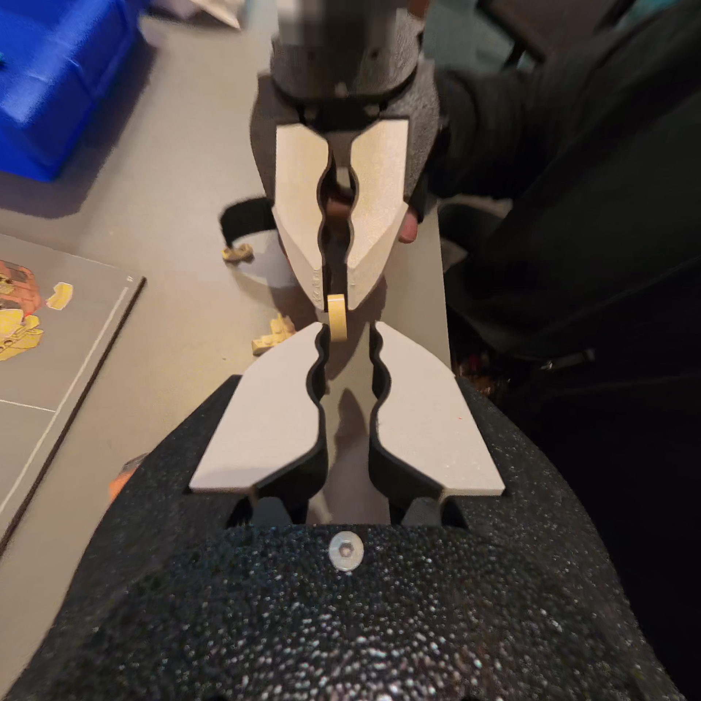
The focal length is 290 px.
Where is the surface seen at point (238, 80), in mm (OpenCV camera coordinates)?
(-106, -256, 278)

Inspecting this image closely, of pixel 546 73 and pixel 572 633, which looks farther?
pixel 546 73

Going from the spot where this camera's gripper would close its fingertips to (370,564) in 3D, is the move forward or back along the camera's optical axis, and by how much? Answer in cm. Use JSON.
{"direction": "back", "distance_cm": 9.6}

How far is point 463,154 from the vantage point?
0.910ft

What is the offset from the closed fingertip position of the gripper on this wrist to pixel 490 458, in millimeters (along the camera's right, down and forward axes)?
(34, 36, -74)

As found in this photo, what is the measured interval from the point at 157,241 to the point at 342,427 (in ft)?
0.615

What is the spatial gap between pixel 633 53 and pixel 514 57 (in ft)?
1.782

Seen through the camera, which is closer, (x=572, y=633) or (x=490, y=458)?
(x=572, y=633)

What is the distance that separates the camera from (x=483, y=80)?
0.272 meters

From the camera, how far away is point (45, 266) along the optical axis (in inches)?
7.19

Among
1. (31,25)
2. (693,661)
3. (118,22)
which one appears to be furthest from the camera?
(31,25)

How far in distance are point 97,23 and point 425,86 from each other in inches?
8.84

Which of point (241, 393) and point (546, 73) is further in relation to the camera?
point (546, 73)

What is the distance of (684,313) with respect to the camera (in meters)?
0.158

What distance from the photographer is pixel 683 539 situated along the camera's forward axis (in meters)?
0.147

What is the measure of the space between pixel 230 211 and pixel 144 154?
4.41 inches

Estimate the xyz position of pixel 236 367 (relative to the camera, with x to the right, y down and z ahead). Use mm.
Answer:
(-78, 12, 200)

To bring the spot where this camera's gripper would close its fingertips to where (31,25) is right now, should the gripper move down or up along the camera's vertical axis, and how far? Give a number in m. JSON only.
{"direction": "up", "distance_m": 0.242}

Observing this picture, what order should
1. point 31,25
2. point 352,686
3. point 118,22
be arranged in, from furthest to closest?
point 31,25
point 118,22
point 352,686

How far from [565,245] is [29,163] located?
1.223ft

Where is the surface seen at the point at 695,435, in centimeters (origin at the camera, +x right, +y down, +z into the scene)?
(17.2, 4.3, 14.7)

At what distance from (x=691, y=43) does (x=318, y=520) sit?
1.204ft

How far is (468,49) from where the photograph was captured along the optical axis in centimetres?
189.0

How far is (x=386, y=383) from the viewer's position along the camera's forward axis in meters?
0.091

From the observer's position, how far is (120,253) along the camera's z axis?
200 millimetres

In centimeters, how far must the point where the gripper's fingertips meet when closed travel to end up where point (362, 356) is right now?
8.9

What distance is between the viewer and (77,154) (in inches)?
8.35
